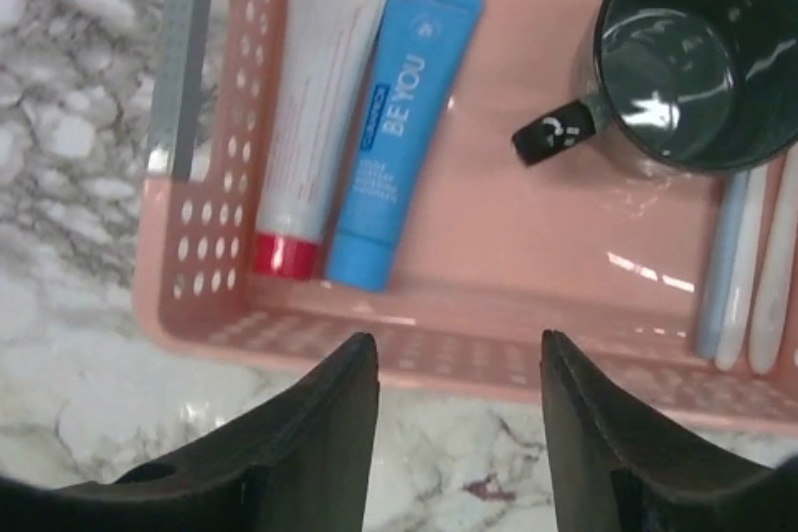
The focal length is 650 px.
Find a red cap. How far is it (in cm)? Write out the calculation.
Pixel: (286, 258)
Endpoints: (257, 251), (315, 262)
Span in the image = √((315 - 257)² + (262 - 251)²) = 59 px
True span ≈ 2.6 cm
Distance = focal length × true span / span in the image = 650 × 2.6 / 59 = 28.6 cm
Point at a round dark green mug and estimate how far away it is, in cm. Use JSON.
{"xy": [707, 68], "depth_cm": 30.5}
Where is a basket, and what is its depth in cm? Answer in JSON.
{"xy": [587, 251], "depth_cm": 32.1}
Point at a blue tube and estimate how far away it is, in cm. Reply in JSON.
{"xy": [430, 20], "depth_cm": 30.4}
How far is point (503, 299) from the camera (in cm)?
32.2
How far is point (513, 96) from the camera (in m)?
0.32
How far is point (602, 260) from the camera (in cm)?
32.2
